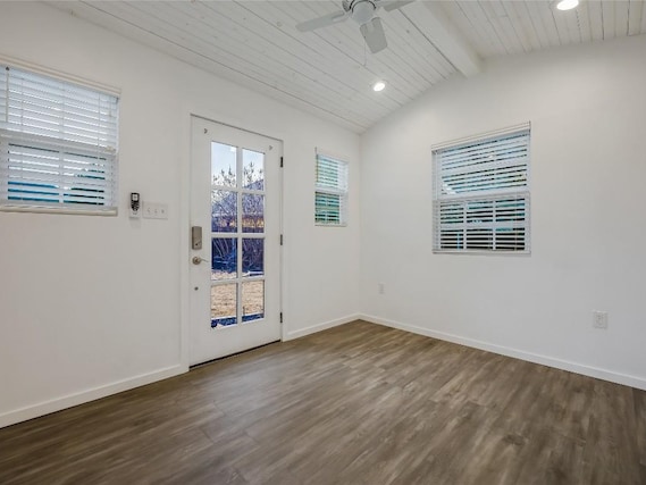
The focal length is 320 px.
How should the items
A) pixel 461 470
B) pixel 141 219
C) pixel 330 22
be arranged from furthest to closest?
pixel 141 219, pixel 330 22, pixel 461 470

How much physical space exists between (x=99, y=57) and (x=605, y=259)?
4.27 metres

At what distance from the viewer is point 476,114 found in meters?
3.41

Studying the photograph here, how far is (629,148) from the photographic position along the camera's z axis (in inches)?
101

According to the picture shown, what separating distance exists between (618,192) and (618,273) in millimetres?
659

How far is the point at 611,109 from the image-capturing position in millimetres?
2652

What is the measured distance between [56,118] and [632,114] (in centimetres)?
433

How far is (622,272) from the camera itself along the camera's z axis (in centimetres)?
260

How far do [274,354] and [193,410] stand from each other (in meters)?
1.08

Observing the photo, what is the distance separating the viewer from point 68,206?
2207mm

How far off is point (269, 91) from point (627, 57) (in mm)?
3109

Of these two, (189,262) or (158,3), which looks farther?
(189,262)

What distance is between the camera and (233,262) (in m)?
3.14

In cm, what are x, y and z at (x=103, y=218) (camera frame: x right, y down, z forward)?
(-161, -18, 234)

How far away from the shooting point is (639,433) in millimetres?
1943

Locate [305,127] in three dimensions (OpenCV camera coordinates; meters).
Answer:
(-0.20, -1.36, 3.80)

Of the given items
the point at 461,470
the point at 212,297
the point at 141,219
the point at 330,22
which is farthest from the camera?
the point at 212,297

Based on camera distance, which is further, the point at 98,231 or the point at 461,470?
the point at 98,231

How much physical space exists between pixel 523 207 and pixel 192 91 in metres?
3.28

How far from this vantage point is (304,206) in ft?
12.4

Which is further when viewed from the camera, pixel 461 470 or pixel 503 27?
pixel 503 27

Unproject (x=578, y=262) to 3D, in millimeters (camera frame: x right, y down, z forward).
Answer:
(2231, 178, 2796)

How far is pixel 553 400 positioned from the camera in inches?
91.6
